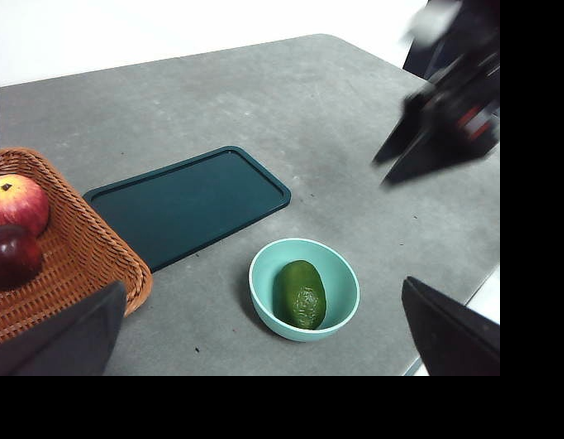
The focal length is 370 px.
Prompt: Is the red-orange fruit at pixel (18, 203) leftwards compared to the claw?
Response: Yep.

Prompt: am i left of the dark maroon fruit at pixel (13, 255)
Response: Nope.

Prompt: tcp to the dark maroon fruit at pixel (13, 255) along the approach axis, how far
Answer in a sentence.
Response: The dark maroon fruit at pixel (13, 255) is 8.7 inches ahead.

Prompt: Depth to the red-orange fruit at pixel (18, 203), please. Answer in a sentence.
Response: It's roughly 15.8 inches from the lens.

